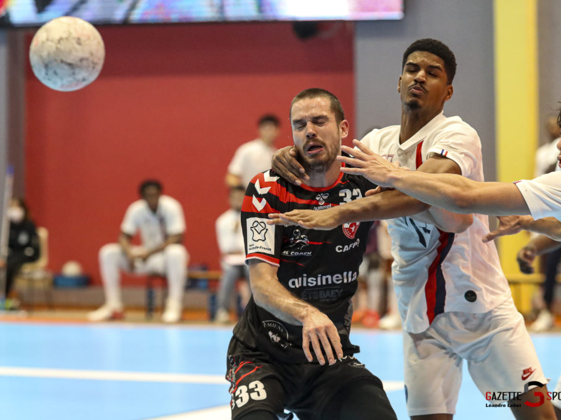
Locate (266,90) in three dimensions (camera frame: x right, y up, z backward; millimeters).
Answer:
(-239, 2026, -25580)

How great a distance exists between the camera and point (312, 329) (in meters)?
6.02

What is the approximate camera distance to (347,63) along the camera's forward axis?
24837 mm

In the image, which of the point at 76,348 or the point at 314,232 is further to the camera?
the point at 76,348

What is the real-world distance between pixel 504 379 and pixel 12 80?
2059 cm

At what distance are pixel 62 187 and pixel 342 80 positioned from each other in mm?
5762

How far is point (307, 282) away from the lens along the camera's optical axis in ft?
23.0

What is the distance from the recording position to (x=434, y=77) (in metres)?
7.13

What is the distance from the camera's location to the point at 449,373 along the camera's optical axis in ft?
24.1

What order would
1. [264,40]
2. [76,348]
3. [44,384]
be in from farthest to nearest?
1. [264,40]
2. [76,348]
3. [44,384]

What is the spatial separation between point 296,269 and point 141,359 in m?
8.42

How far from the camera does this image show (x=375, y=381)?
6.86 m

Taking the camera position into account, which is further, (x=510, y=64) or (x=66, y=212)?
(x=66, y=212)

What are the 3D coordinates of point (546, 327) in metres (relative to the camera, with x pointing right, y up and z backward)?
(3.15, -1.39, -17.93)

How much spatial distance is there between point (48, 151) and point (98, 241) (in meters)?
1.94

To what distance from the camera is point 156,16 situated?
23.6 metres

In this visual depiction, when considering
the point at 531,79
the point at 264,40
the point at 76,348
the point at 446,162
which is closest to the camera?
the point at 446,162

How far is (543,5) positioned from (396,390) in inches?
433

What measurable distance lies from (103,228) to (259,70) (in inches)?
161

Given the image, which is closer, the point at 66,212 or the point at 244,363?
the point at 244,363

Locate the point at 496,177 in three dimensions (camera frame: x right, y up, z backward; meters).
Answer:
(3.06, 0.46, -21.43)

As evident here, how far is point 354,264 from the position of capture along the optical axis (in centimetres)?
723

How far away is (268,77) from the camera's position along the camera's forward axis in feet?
83.9
